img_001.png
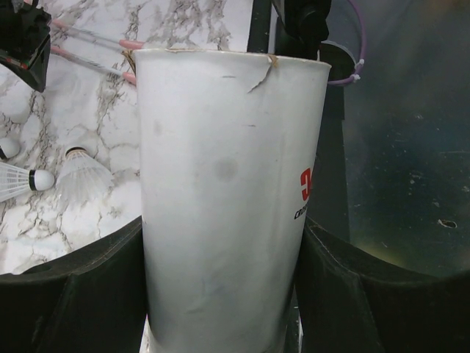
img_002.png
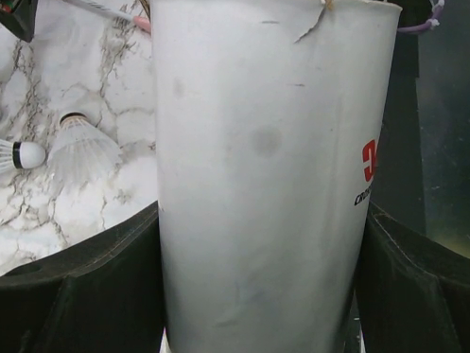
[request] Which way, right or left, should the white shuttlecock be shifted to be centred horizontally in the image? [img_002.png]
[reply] Right.
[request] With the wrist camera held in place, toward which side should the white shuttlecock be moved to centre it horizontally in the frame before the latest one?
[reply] Right.
